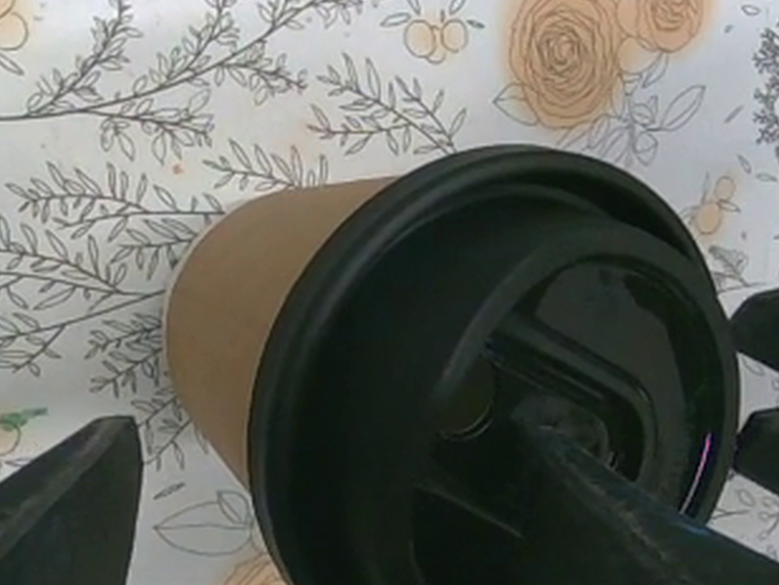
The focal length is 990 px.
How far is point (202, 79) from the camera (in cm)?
22.6
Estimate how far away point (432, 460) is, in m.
0.147
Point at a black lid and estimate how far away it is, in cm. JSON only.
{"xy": [513, 288], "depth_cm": 13.8}
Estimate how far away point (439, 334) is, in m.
0.136
